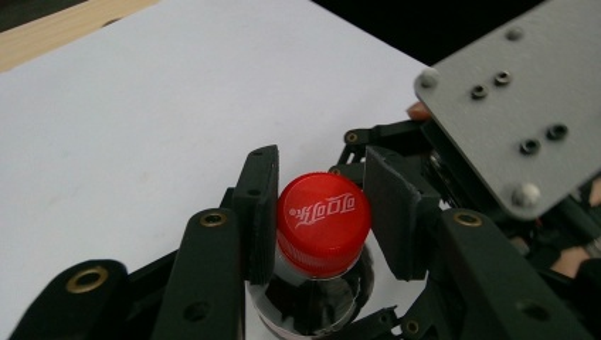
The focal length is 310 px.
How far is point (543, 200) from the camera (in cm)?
10.6
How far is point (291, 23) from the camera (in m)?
0.461
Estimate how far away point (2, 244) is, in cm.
25.1
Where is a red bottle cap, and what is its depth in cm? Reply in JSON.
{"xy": [323, 216], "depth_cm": 9.7}
